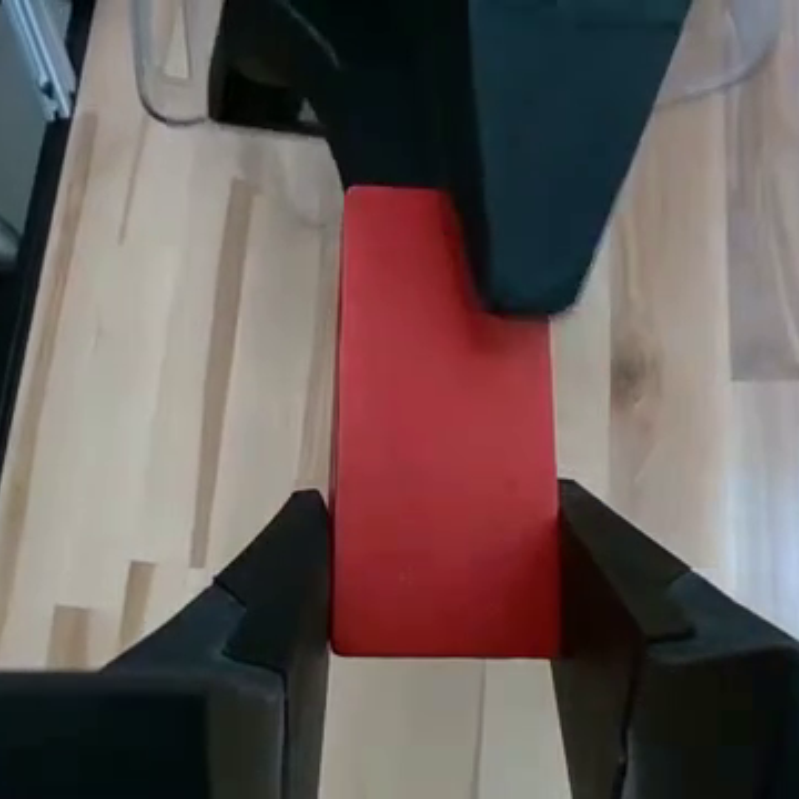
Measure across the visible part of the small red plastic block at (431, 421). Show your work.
Actual span ~ 3.0 cm
Edges: (338, 421), (551, 421)
Span in the image = 551 - 338 = 213 px
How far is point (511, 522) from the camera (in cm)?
9.2
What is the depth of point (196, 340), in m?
0.380
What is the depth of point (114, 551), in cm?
36.7
